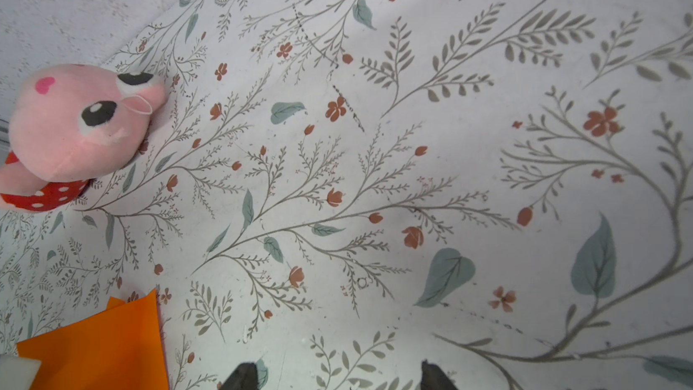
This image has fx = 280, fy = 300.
What's the depth of the pink plush toy at pixel (78, 127) in this frame? Tell me briefly.
It's about 23.4 centimeters away.
Tell me the actual length of the pink plush toy at pixel (78, 127). Tell me briefly.
My estimate is 17.0 centimeters.
